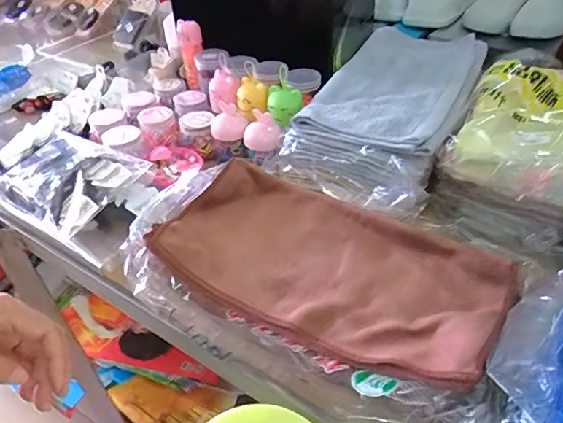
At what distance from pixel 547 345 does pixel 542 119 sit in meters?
0.303

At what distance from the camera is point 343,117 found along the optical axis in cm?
55.5

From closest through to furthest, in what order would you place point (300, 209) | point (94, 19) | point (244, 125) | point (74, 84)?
point (300, 209)
point (244, 125)
point (74, 84)
point (94, 19)

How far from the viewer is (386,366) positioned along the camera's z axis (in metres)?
0.368

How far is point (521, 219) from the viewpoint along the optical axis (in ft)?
1.625

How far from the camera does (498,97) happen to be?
520 millimetres

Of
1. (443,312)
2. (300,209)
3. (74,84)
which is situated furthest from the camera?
(74,84)

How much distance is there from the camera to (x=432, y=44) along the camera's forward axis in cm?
72.9

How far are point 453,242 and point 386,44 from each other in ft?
1.320

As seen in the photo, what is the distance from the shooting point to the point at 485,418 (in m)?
0.321

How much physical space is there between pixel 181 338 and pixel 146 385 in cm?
62.0

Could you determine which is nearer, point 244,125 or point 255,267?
point 255,267

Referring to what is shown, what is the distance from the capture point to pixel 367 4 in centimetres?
79.2

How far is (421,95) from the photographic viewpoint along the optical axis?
23.25 inches

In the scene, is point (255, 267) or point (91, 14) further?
point (91, 14)

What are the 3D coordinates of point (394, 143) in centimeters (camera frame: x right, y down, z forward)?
(12.9, -7.8, 51.6)

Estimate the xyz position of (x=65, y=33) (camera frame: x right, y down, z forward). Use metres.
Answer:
(-0.533, -0.440, 1.117)

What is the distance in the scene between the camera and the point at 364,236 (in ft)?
1.629

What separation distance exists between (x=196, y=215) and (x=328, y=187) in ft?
0.549

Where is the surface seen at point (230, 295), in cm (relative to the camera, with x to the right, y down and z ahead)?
(-5.1, 8.3, 44.5)

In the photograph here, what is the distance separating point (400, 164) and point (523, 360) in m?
0.243

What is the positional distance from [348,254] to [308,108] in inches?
8.12

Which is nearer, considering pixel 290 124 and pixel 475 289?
pixel 475 289
